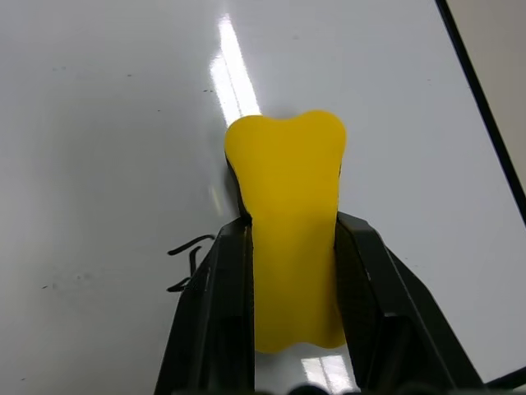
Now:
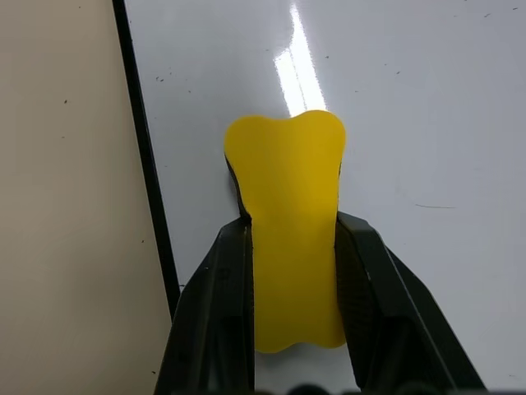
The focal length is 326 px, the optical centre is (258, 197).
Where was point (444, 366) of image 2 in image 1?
on the gripper
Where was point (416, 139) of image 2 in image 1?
hidden
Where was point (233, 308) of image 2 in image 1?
on the gripper
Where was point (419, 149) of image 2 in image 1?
hidden
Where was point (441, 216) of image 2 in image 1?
hidden
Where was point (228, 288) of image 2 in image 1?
on the gripper
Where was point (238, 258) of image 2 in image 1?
on the gripper
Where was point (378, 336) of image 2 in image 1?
on the gripper
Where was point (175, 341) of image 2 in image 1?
on the gripper
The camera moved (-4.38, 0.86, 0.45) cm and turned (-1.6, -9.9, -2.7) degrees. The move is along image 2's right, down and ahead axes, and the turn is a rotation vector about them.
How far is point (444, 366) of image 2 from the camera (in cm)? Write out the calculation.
In image 1: it moves with the camera, so can't triangulate
Estimated depth ≈ 5.5 cm
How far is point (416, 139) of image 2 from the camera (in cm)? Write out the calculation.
In image 1: hidden, so can't triangulate
Estimated depth ≈ 11.8 cm
